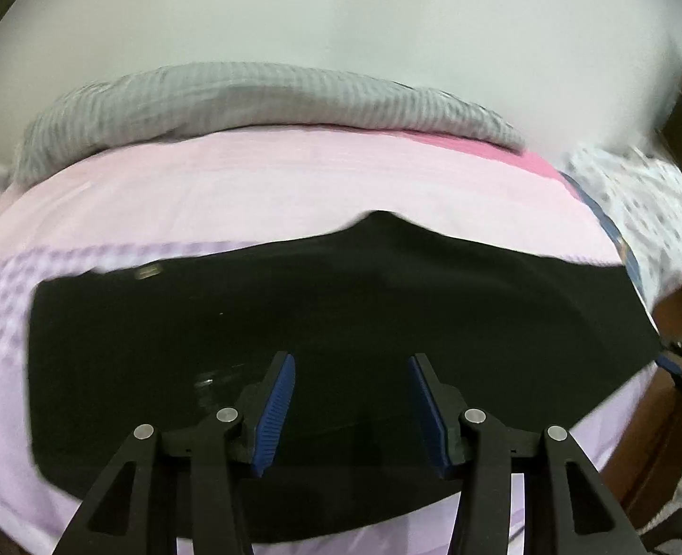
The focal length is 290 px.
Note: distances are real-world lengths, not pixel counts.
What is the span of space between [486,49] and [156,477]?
776 millimetres

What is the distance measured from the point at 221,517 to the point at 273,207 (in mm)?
273

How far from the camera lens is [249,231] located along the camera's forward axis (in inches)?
10.15

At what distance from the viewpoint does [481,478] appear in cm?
4.9

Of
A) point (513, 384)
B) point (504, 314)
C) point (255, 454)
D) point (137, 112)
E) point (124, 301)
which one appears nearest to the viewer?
point (255, 454)

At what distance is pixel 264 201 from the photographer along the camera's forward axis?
285 mm

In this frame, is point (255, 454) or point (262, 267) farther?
point (262, 267)

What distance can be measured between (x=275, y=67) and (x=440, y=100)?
0.963 feet

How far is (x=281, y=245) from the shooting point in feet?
0.76

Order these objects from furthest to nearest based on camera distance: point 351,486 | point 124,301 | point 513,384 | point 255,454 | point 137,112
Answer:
point 137,112, point 513,384, point 124,301, point 351,486, point 255,454

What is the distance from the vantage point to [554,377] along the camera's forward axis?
19.9cm

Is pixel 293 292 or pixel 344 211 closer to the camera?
pixel 293 292

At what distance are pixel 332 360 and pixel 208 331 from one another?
0.08 metres

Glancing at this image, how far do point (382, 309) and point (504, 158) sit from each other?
505 mm

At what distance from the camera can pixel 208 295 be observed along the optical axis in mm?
180

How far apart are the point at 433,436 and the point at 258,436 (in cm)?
5.1

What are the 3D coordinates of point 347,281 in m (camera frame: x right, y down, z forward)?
(0.005, 0.003, 0.214)

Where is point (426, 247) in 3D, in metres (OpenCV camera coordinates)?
(0.079, -0.028, 0.261)

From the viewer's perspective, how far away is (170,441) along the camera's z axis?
6.4cm

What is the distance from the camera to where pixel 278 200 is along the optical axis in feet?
0.95

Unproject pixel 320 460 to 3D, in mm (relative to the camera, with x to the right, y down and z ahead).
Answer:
(-12, 104, 141)

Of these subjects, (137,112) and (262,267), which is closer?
(262,267)

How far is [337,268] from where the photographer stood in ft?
0.71
